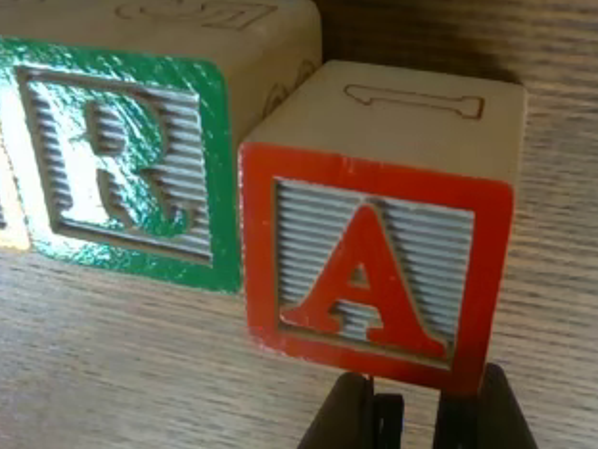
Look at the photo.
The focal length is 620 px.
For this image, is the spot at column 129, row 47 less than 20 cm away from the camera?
yes
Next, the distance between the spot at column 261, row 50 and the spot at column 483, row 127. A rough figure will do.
My estimate is 0.03 m.
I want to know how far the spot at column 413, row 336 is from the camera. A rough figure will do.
Approximately 0.07 m.
